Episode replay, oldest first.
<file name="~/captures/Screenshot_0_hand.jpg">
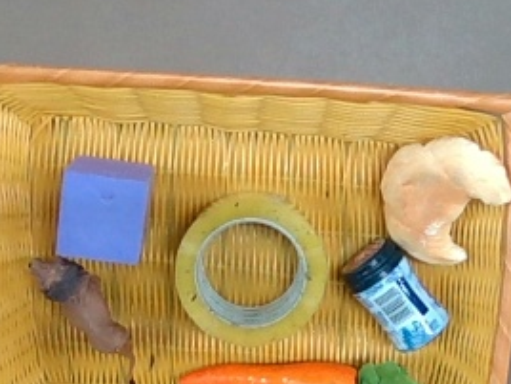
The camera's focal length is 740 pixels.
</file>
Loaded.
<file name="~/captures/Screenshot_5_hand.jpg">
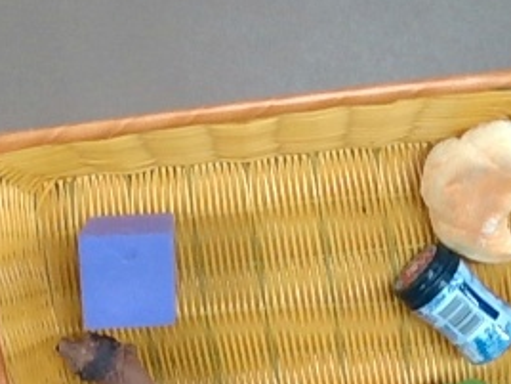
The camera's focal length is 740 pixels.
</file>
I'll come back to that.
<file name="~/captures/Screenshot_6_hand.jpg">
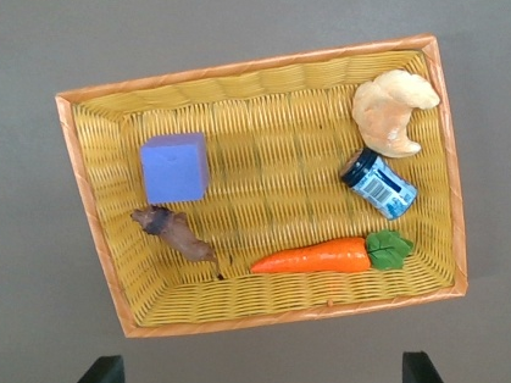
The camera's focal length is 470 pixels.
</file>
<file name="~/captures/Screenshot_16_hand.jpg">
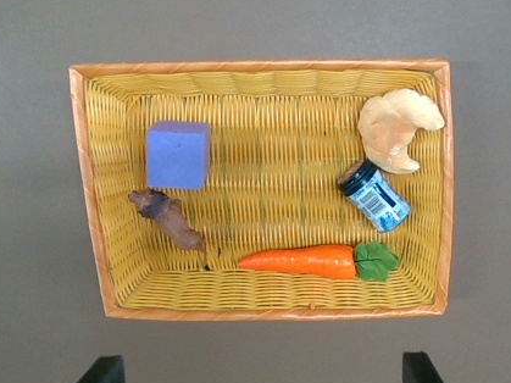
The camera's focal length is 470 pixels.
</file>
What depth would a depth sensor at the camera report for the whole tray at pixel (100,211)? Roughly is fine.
Roughly 51 cm.
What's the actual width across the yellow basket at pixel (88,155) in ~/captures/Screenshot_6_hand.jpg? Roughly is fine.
Roughly 39 cm.
